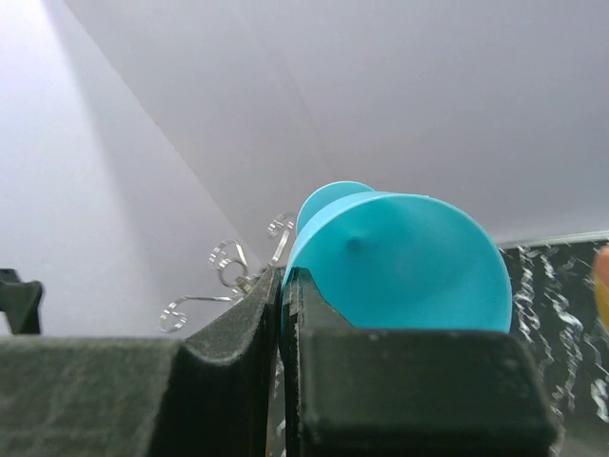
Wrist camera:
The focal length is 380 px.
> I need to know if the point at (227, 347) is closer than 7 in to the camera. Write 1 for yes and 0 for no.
1
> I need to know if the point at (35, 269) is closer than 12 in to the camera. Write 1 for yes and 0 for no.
0
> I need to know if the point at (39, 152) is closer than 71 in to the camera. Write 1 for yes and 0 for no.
1
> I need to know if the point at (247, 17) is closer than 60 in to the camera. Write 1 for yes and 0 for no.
1
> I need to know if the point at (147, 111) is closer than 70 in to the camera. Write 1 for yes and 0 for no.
1
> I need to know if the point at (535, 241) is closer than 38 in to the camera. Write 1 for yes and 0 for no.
1
